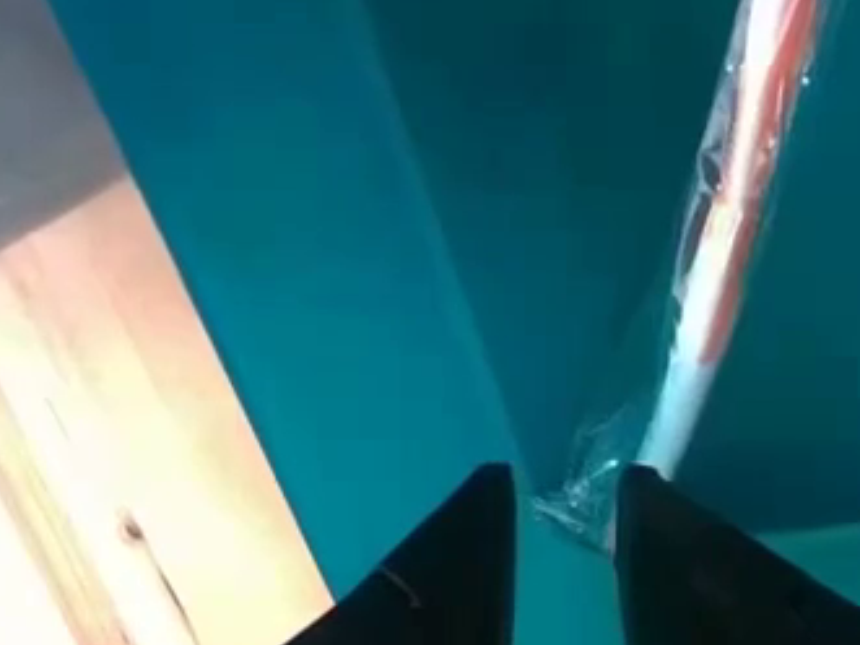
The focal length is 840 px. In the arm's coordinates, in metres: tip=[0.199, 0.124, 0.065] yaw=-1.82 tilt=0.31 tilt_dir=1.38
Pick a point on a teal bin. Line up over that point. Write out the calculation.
Teal bin: pixel (398, 71)
Going straight down, the gripper lands at: (639, 363)
Offset right in the picture ≈ -0.046 m
Offset up in the picture ≈ 0.054 m
Picture right, in the arm's axes = (cos(yaw), sin(yaw)) = (cos(-1.82), sin(-1.82)) = (-0.247, -0.969)
Picture up, in the arm's axes = (-sin(yaw), cos(yaw)) = (0.969, -0.247)
Move = offset right × picture right + offset up × picture up = -0.046 × (-0.247, -0.969) + 0.054 × (0.969, -0.247) = (0.064, 0.031) m
Target = tip + move = (0.199, 0.124) + (0.064, 0.031) = (0.263, 0.155) m
Distance to move = √(0.064² + 0.031²) = 0.071 m
Already lined up (within 0.02 m)? 0.071 ≥ 0.02, so no
